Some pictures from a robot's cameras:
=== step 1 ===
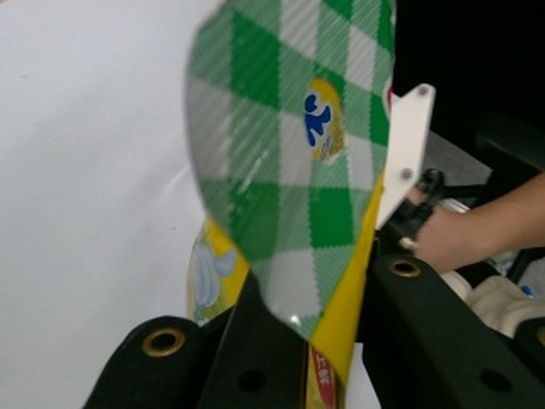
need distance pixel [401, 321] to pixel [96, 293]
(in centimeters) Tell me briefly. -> I get 26.7 cm.
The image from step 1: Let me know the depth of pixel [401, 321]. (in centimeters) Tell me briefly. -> Depth: 6.3 cm.
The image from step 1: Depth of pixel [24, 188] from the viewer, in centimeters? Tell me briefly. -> The camera is 30.0 cm from pixel [24, 188].
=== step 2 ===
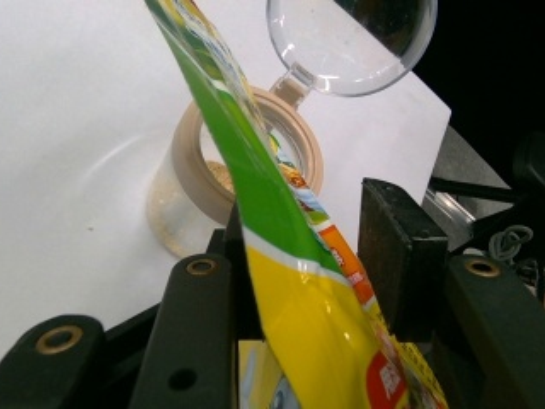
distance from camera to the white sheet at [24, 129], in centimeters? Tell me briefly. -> Looks like 23.4 cm.
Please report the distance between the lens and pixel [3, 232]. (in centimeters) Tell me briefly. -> The depth is 21.0 cm.
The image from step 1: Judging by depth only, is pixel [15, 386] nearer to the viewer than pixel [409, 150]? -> Nope.
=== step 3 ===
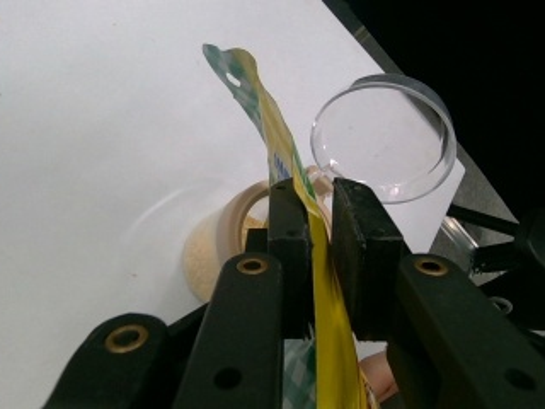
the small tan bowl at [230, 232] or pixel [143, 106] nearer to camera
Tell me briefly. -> The small tan bowl at [230, 232] is in front.
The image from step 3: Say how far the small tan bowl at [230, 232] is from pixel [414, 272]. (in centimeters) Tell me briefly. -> ~14.9 cm
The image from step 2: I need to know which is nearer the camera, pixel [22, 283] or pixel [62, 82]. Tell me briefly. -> Pixel [22, 283] is closer.
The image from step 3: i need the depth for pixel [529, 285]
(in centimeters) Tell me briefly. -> The camera is 39.7 cm from pixel [529, 285].
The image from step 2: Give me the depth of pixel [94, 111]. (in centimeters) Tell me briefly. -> 25.8 cm from the camera.
